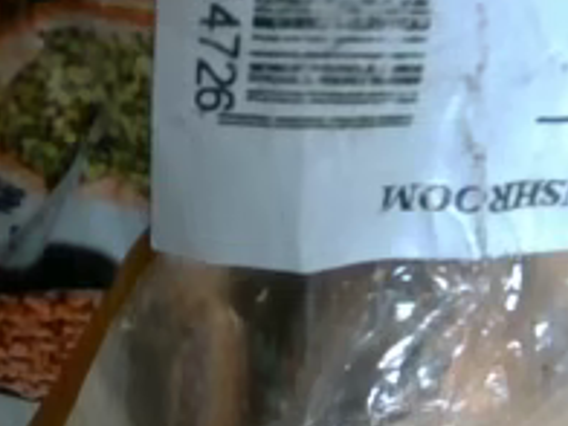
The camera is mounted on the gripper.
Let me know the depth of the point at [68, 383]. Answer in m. Looks like 0.086 metres.
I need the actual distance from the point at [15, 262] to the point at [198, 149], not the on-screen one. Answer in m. The distance is about 0.019 metres.
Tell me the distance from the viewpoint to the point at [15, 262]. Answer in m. 0.081 metres, roughly.
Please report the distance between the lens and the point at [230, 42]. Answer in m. That's 0.079 metres.
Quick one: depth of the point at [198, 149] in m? I'd estimate 0.081 metres.
